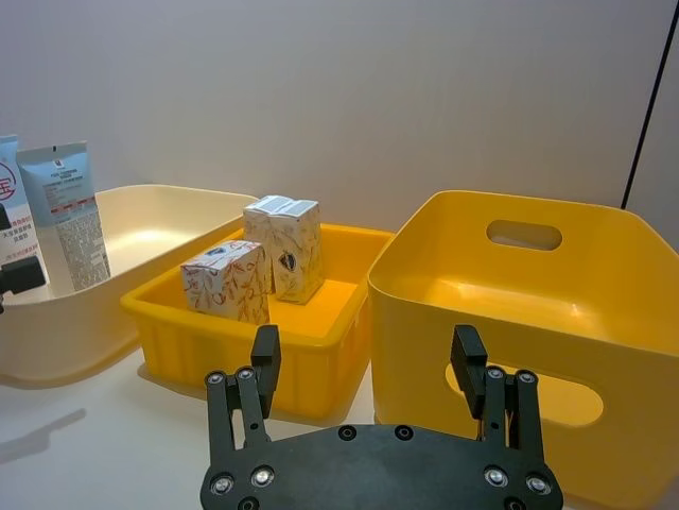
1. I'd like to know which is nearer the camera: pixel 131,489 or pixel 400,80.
Pixel 131,489.
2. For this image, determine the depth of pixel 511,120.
Around 443 mm.
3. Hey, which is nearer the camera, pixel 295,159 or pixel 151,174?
Pixel 295,159.
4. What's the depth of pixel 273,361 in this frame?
Around 156 mm.
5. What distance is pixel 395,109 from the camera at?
Around 482 mm.
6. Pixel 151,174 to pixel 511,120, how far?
Around 519 mm.
